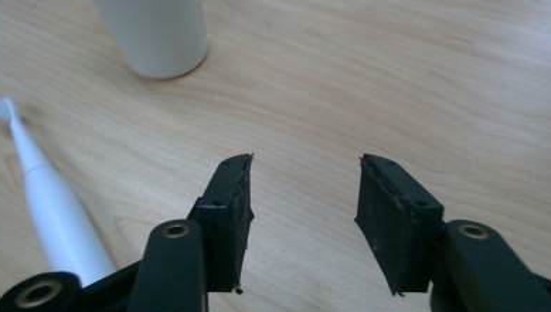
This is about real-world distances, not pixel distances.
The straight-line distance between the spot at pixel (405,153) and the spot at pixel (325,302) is 11.4 cm.
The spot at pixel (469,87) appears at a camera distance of 24.9 cm.
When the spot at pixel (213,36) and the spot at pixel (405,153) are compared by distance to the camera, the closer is the spot at pixel (405,153).
